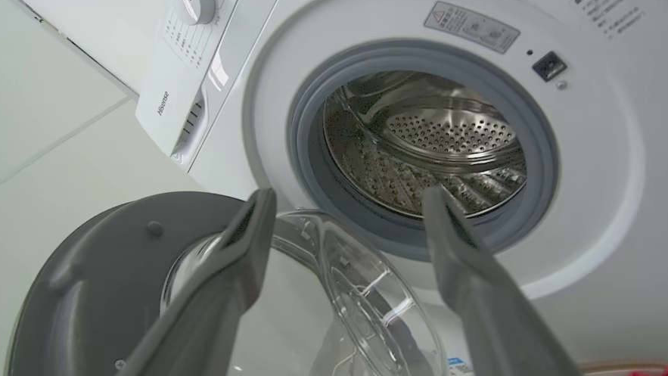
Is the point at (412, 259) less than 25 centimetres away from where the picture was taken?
No.

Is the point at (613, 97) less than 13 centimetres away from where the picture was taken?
No.

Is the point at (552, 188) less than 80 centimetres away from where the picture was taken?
Yes.

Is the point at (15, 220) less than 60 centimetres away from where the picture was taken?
No.

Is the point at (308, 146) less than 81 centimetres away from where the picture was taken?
Yes.

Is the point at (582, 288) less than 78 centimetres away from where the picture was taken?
Yes.

